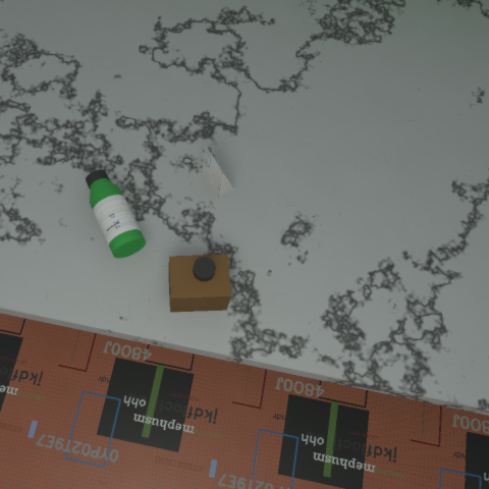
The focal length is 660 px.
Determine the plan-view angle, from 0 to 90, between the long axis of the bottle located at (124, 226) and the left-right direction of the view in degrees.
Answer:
63
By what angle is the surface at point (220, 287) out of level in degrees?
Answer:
0
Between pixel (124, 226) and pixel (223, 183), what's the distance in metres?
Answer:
0.15
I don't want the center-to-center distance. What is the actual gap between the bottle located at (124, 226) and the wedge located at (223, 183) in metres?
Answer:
0.12
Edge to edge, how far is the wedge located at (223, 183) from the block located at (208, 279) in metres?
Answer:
0.11
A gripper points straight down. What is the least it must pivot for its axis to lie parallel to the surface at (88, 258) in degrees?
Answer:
90
